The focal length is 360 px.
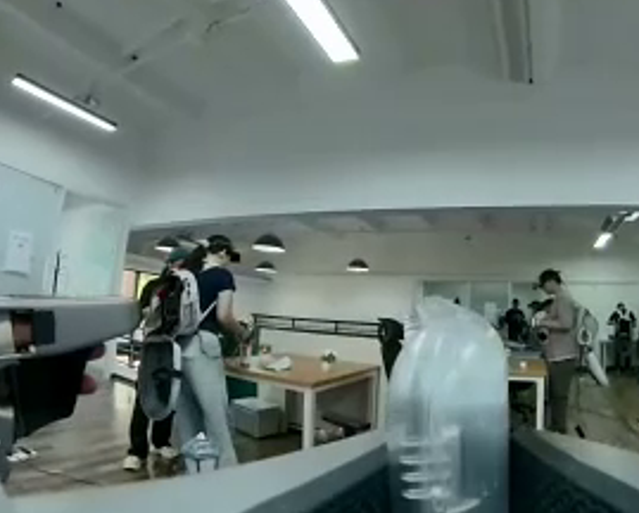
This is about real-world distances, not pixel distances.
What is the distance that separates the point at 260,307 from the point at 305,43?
4.739 m

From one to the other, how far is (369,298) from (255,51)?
3.716m

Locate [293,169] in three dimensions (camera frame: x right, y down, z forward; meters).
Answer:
(-0.288, -0.883, 3.835)

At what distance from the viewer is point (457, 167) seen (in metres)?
2.872

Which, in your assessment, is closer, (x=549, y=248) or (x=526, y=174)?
(x=526, y=174)

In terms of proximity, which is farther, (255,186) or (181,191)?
(181,191)

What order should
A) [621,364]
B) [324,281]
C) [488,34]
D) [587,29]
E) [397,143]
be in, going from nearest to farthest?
[587,29] → [488,34] → [397,143] → [621,364] → [324,281]

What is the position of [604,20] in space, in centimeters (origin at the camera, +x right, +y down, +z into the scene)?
(190.3, -184.4, 177.5)

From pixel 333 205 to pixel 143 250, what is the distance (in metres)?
5.532

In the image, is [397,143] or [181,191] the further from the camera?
[181,191]

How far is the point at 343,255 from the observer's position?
6.042 m

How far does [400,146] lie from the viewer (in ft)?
10.530

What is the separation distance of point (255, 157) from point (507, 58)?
2.816m

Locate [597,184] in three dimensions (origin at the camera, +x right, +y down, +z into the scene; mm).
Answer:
(2103, -608, 2178)

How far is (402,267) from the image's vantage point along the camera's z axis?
5.489m

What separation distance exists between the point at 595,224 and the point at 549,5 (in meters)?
3.709

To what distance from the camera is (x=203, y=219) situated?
4524 millimetres

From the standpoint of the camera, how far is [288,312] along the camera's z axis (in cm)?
653.4

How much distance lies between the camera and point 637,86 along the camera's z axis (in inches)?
80.74

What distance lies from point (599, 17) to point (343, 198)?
2680 millimetres

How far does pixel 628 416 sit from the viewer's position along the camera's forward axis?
2723 mm

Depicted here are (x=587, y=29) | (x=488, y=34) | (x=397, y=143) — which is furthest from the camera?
(x=397, y=143)

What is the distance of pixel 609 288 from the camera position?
394.3 cm
